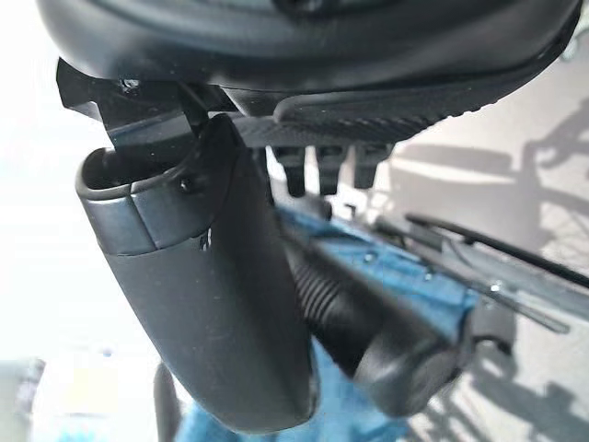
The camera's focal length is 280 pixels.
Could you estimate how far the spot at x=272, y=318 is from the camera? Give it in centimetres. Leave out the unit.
7.0

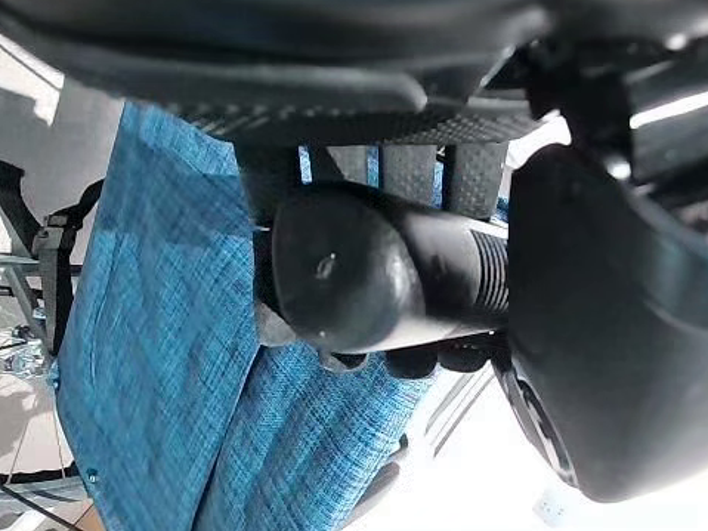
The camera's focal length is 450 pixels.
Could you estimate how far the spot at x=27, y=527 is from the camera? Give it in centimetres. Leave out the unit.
102.8

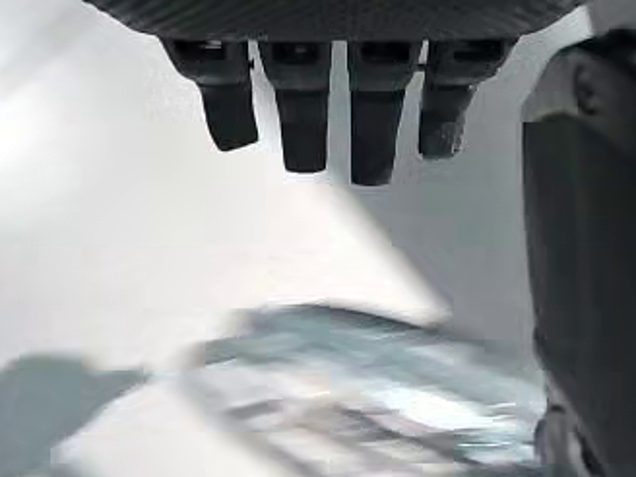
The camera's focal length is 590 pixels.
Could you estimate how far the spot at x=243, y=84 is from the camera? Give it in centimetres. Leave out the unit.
13.3

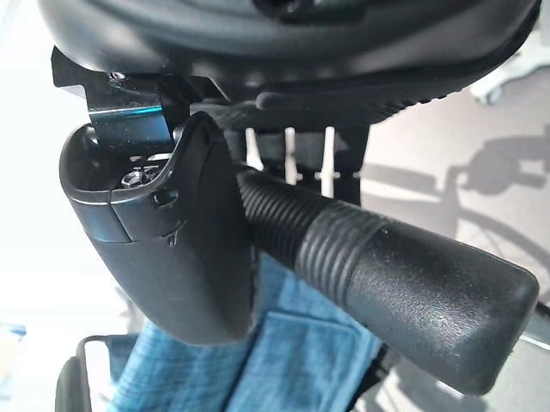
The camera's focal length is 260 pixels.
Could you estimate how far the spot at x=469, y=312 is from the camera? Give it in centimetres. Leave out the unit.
5.4

